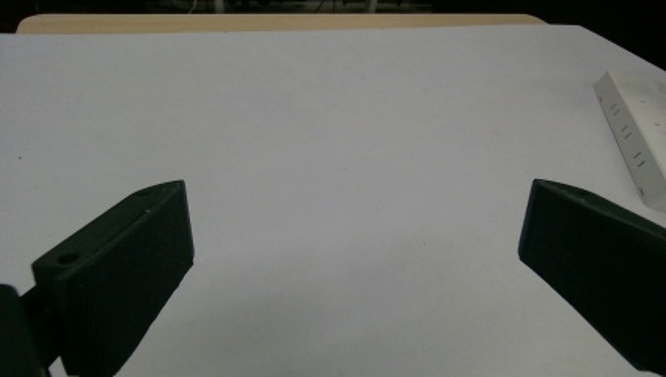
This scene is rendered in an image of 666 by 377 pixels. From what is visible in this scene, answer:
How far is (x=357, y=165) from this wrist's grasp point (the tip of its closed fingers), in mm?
148

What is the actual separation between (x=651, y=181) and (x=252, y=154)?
12.86 inches

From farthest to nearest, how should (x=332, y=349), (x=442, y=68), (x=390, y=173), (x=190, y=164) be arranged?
1. (x=442, y=68)
2. (x=390, y=173)
3. (x=190, y=164)
4. (x=332, y=349)

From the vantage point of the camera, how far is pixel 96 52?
12.08 inches

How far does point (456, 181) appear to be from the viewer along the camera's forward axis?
264 mm

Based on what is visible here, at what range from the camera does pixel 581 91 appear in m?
0.407

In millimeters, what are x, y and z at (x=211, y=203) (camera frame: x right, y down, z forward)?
(-76, 9, 214)

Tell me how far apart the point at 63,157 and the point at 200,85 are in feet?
0.389

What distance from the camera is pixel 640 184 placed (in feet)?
0.958

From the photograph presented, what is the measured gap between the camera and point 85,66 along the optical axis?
0.290m

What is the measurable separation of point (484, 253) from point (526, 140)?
0.155 m

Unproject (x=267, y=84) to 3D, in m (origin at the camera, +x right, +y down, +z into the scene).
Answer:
(-0.060, -0.096, 0.313)

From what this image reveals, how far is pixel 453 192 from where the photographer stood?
10.03 inches

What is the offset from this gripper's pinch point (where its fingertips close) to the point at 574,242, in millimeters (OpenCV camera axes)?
(46, 11, -33)

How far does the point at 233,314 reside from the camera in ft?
0.559

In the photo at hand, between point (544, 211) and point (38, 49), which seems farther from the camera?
point (38, 49)

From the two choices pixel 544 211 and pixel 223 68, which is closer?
pixel 544 211

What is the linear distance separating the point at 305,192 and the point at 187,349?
0.115 metres

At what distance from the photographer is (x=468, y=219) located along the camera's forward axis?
0.239m

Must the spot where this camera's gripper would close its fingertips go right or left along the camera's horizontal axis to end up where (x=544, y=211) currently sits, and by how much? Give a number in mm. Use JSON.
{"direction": "right", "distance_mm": 44}

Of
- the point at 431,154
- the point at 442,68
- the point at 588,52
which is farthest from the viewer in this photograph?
the point at 588,52

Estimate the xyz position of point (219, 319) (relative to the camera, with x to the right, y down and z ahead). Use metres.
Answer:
(-0.056, 0.065, 0.168)

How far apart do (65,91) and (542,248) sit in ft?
1.079

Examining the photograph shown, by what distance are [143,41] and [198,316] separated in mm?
290

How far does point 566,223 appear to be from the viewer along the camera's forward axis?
81mm

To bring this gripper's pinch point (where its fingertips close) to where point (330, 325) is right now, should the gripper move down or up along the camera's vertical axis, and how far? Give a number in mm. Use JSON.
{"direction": "down", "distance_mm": 68}
